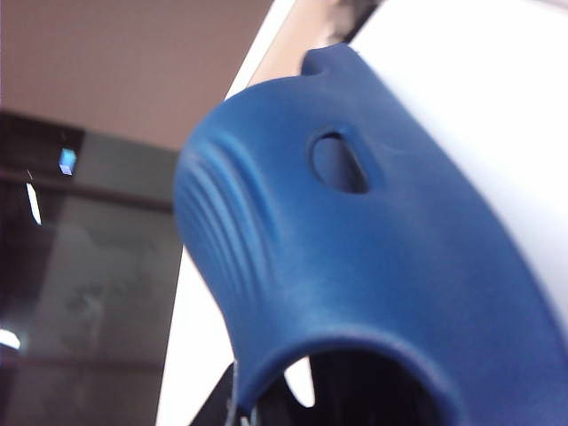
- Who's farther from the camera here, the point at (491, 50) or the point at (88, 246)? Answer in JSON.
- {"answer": "point at (88, 246)"}
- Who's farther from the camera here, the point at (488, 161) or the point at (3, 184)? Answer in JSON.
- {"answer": "point at (3, 184)"}
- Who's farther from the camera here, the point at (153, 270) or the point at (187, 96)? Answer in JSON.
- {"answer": "point at (153, 270)"}
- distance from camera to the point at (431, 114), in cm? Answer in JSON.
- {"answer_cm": 19}
